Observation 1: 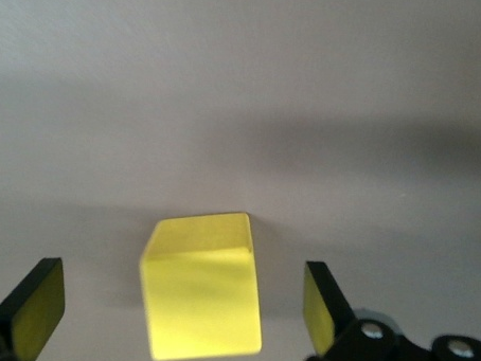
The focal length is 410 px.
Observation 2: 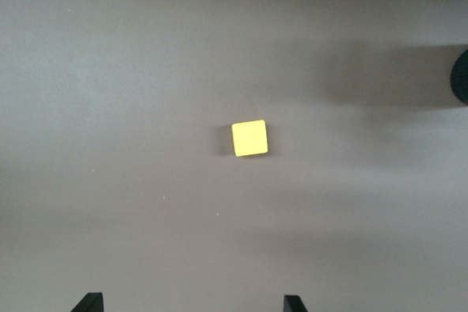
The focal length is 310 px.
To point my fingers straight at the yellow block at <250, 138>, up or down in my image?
up

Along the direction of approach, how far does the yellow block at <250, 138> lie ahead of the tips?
~32.0 centimetres

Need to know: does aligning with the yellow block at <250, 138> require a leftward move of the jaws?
no

